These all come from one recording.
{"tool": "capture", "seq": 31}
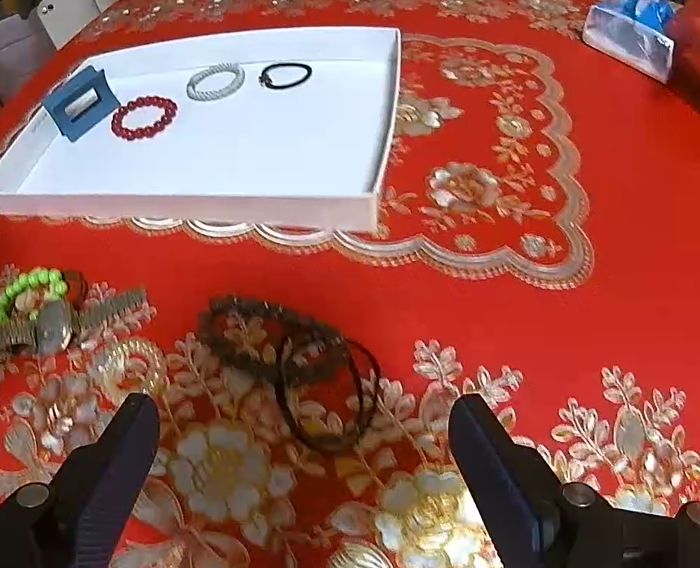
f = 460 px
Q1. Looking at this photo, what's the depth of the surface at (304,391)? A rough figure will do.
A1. 225 millimeters.

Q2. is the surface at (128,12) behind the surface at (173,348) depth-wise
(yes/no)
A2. Yes.

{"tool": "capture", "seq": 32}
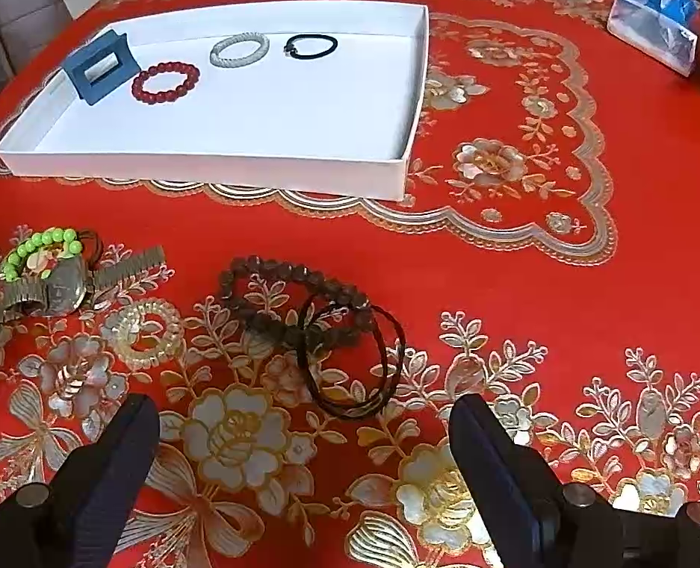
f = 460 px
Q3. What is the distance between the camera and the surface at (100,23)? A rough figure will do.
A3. 482 millimeters.

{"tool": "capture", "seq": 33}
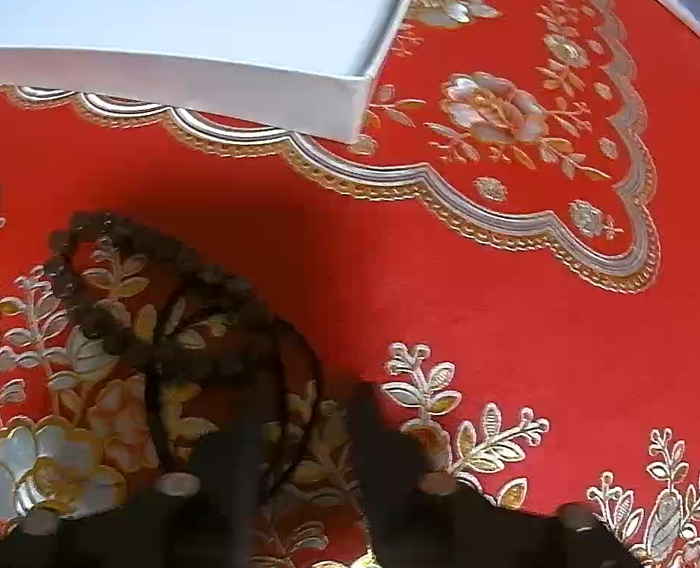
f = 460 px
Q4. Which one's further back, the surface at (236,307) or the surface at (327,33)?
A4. The surface at (327,33).

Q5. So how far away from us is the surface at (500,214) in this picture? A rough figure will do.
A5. 162 millimeters.

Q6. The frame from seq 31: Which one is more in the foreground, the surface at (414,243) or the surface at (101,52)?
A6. The surface at (414,243).

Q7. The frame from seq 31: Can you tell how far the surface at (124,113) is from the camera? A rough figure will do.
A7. 372 millimeters.

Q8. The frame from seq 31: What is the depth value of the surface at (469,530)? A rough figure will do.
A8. 183 millimeters.

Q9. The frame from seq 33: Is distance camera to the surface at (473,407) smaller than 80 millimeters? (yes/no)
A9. No.

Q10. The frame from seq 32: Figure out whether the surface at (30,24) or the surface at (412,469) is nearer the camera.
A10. The surface at (412,469).

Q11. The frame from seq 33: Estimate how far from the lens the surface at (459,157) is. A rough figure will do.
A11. 171 millimeters.

